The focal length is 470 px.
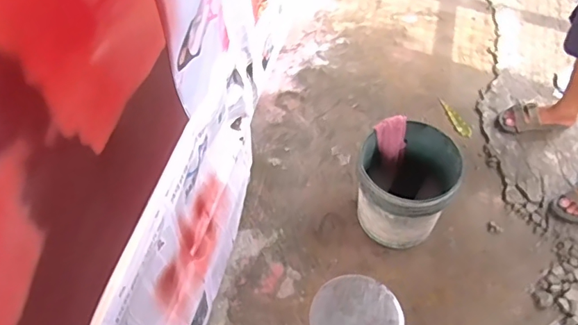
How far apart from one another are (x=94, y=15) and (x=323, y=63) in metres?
1.593

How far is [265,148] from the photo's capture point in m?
1.894

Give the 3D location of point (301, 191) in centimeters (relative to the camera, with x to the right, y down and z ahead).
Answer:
(4.4, 10.7, 175.9)

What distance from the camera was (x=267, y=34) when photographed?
5.189ft

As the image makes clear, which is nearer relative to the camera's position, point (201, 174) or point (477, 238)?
point (201, 174)

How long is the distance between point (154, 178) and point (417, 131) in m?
0.911

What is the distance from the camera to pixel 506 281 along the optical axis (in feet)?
5.057

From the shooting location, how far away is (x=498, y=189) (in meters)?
1.739

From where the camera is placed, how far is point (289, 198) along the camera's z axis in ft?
5.746

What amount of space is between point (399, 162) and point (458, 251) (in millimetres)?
352

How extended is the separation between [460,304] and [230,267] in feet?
2.431

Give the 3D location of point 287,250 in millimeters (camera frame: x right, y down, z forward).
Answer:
(-5, 300, 1608)

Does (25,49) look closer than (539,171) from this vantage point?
Yes

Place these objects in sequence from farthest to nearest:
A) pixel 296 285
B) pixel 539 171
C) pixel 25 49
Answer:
pixel 539 171 > pixel 296 285 > pixel 25 49

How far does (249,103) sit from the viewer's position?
1.470 metres

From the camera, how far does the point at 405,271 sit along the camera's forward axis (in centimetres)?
155.6

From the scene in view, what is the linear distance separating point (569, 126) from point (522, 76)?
29.4 centimetres

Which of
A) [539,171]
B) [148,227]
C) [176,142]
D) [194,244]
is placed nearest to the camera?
[148,227]

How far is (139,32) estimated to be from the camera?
2.711 ft

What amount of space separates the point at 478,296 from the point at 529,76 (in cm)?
107.3

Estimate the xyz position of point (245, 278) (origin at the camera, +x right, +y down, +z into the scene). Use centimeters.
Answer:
(-14.6, 38.5, 156.4)

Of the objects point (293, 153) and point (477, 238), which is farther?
point (293, 153)

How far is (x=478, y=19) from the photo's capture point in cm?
236.4
